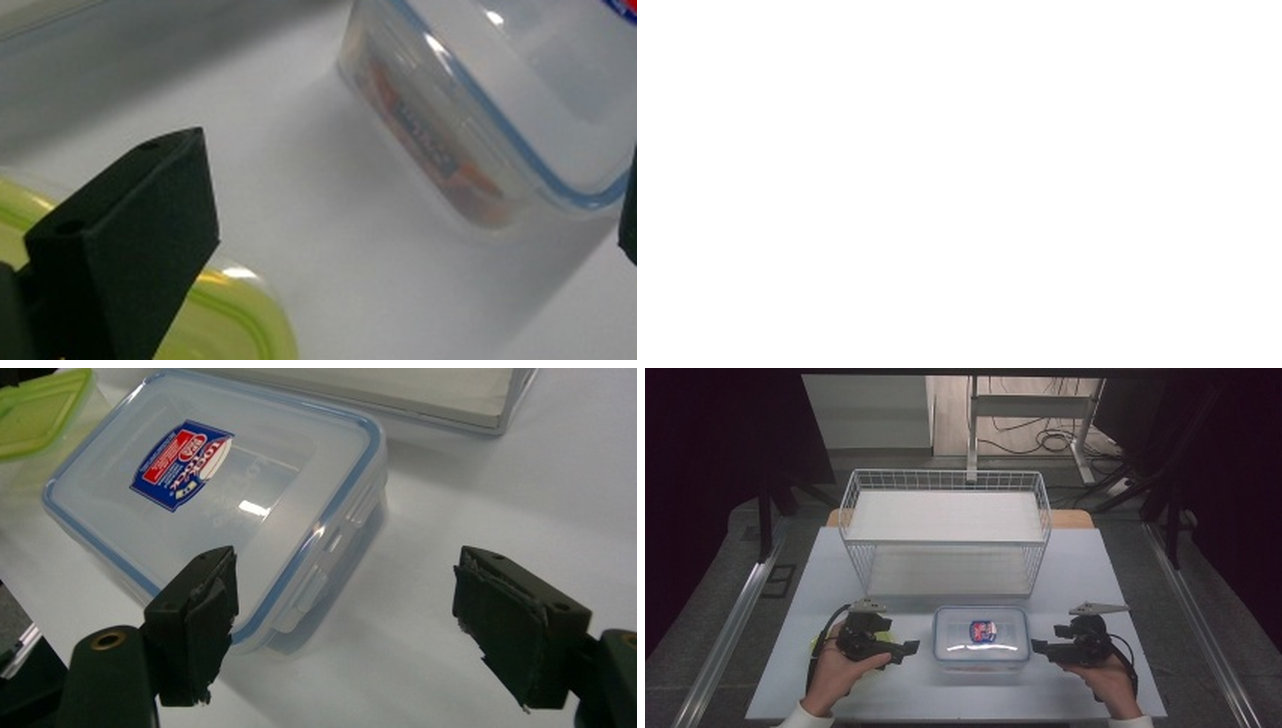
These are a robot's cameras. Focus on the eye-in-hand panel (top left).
Input: which is nearer, pixel x=56, y=10 or pixel x=414, y=42
Output: pixel x=414, y=42
Input: In three-dimensional space, how far apart are pixel x=414, y=42 and pixel x=377, y=103?
Output: 0.054 m
Input: Quick one: pixel x=471, y=26 or pixel x=160, y=151, which is farther out from the camera?
Output: pixel x=471, y=26
Input: Pixel x=5, y=7 — depth?
Output: 0.197 m
Input: Estimate the true distance between pixel x=176, y=65 and pixel x=56, y=10.
Output: 0.048 m
Input: What is the distance between pixel x=5, y=7 and pixel x=160, y=151, measured point to point?
Output: 0.148 m
Input: Report the depth value at pixel x=377, y=103.
Output: 0.208 m
